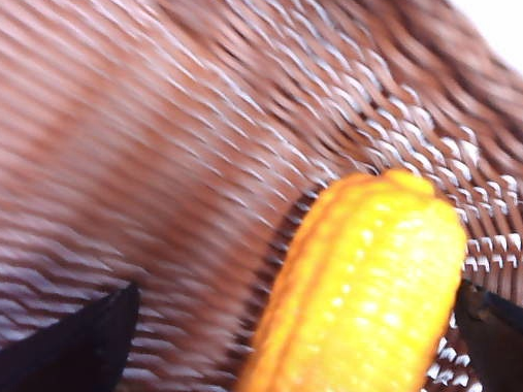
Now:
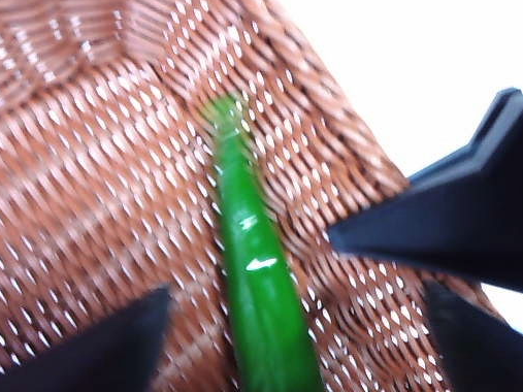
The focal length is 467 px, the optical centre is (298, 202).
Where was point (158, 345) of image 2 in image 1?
on the gripper
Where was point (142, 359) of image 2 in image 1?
on the gripper
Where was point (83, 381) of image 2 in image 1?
on the gripper
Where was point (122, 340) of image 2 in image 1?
on the gripper
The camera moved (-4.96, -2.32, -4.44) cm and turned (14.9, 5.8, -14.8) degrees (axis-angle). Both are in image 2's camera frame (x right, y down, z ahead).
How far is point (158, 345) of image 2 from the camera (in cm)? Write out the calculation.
Same point in image 1: it moves with the camera, so can't triangulate
Estimated depth ≈ 10.6 cm
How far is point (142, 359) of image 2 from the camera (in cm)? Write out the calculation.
Same point in image 1: it moves with the camera, so can't triangulate
Estimated depth ≈ 9.9 cm
